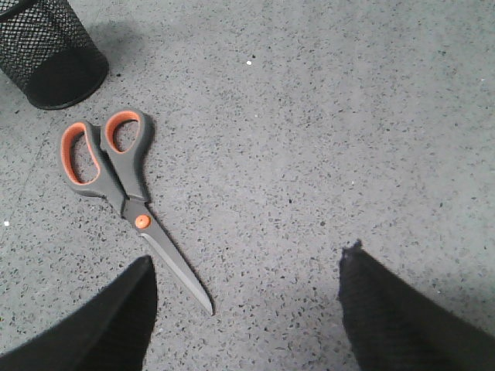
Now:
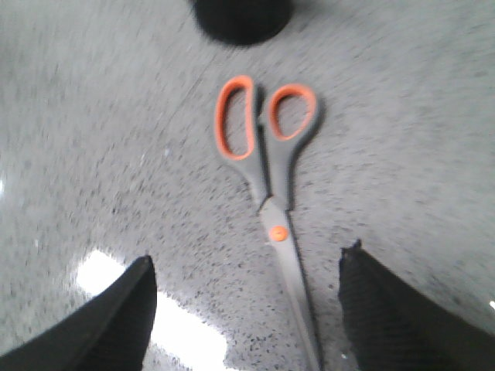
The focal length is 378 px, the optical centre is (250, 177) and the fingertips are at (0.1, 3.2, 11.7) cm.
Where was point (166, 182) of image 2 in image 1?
[35, 233]
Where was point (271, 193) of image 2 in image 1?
[127, 195]
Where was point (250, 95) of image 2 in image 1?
[86, 132]
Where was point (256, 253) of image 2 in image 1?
[131, 249]
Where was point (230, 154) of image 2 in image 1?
[83, 183]
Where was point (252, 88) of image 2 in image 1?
[87, 126]
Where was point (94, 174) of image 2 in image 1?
out of view
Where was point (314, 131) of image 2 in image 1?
[149, 138]
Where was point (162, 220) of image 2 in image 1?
[40, 265]
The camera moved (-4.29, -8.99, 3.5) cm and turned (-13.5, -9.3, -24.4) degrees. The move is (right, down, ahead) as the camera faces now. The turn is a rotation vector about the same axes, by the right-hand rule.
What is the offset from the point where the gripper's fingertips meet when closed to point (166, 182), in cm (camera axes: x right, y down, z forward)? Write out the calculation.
Same point in image 1: (35, 233)
Lens distortion: small
With the camera's turn undone = (35, 233) rotated by (13.5, 9.3, 24.4) degrees = (120, 69)
Disparity in y = 69 - 182 = -113 px
Pixels from centre = 69 - 177 = -108 px
Depth = (focal length * move down - pixels from centre * move ahead) / disparity = (378 * (-8.99) - (-108) * 3.5) / (-113) = (-3398.22 - (-378)) / (-113) = -3020.22 / (-113) = 26.7 cm
Right of the camera = (x - centre x) * depth / focal length = (166 - 250) * 26.7 / 378 = -5.9 cm
Down from the camera = (y - centre y) * depth / focal length = (182 - 177) * 26.7 / 378 = 0.4 cm
From the fingertips = (right, down, depth) - fingertips = (-5.9, 0.4, 26.7) - (0.1, 3.2, 11.7) = (-6.0, -2.8, 15.0) cm
Between the fingers? no
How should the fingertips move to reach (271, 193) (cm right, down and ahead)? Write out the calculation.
Same point in image 1: (127, 195)
Lens distortion: small
With the camera's turn undone = (127, 195) rotated by (13.5, 9.3, 24.4) degrees = (210, 69)
Disparity in y = 69 - 193 = -124 px
Pixels from centre = 69 - 177 = -108 px
Depth = (focal length * move down - pixels from centre * move ahead) / disparity = (378 * (-8.99) - (-108) * 3.5) / (-124) = (-3398.22 - (-378)) / (-124) = -3020.22 / (-124) = 24.4 cm
Right of the camera = (x - centre x) * depth / focal length = (271 - 250) * 24.4 / 378 = 1.4 cm
Down from the camera = (y - centre y) * depth / focal length = (193 - 177) * 24.4 / 378 = 1.0 cm
From the fingertips = (right, down, depth) - fingertips = (1.4, 1.0, 24.4) - (0.1, 3.2, 11.7) = (1.3, -2.2, 12.7) cm
Between the fingers? no
